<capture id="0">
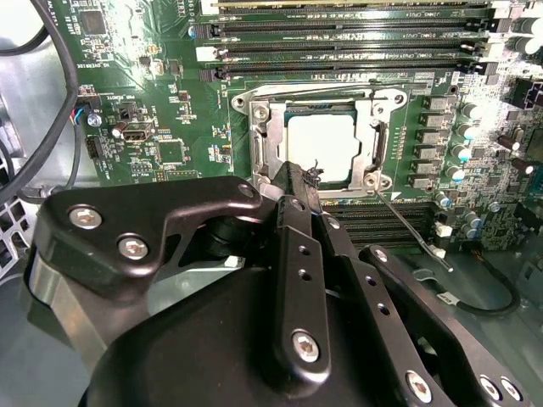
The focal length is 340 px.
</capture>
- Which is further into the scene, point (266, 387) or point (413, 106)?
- Point (413, 106).
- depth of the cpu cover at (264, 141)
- 203 mm.
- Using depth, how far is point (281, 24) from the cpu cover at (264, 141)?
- 64 mm.
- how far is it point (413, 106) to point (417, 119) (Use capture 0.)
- 9 mm.
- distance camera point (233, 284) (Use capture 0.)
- 81 mm.
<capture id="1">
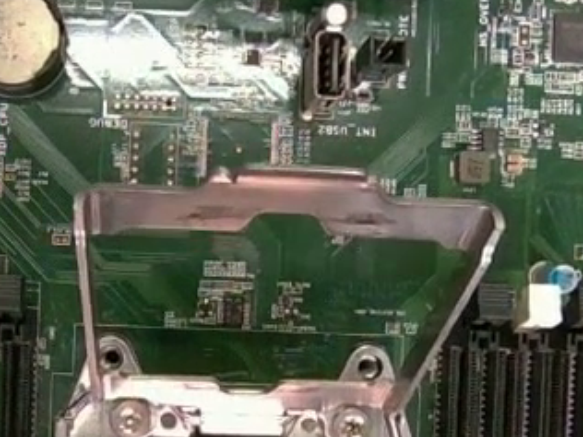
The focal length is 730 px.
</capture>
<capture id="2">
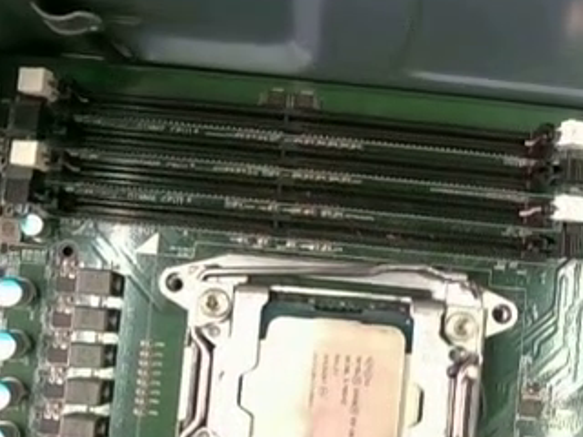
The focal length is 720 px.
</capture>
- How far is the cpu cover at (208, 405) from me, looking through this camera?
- 197 mm.
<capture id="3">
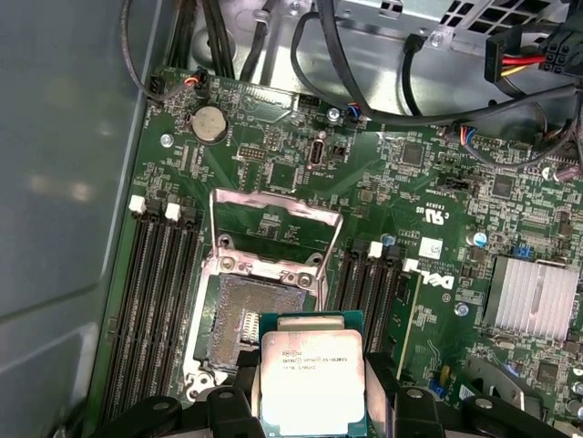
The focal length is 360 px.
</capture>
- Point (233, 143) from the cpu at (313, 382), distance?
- 139 mm.
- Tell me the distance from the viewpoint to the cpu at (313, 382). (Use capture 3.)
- 140 mm.
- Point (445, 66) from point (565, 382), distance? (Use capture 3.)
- 210 mm.
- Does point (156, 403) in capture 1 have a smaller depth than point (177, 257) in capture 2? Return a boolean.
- True
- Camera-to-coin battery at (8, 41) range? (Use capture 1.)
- 149 mm.
